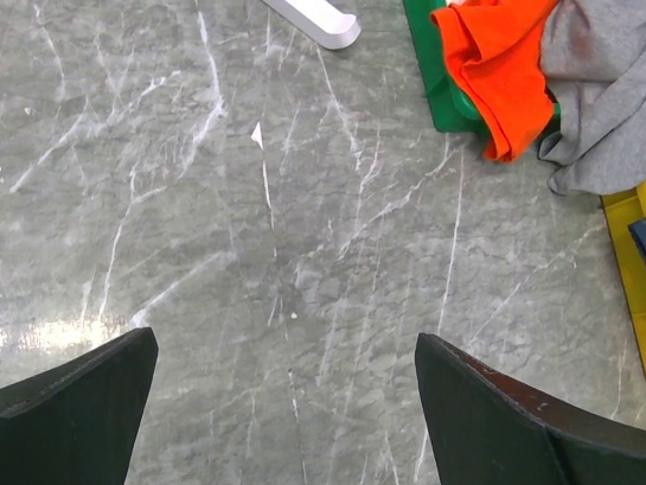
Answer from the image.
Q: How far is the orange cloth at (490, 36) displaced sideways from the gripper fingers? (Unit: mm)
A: Maybe 164 millimetres right.
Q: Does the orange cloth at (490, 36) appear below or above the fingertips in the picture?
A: In the picture, the orange cloth at (490, 36) is above the fingertips.
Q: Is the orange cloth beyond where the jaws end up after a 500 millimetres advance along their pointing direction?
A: no
